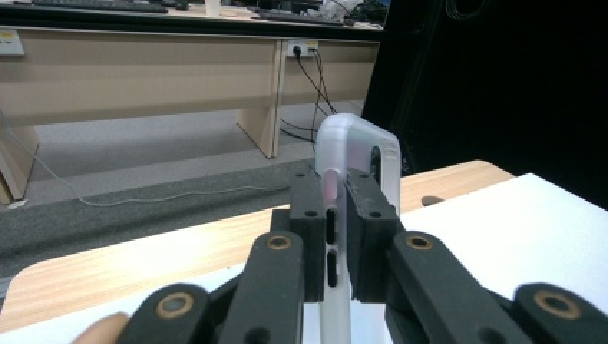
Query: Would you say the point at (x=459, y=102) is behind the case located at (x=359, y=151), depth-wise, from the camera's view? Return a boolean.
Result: true
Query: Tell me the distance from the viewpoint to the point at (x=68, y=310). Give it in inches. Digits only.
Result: 11.4
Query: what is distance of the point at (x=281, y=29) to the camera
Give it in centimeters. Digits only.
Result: 131.0
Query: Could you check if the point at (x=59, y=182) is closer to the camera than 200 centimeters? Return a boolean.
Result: true
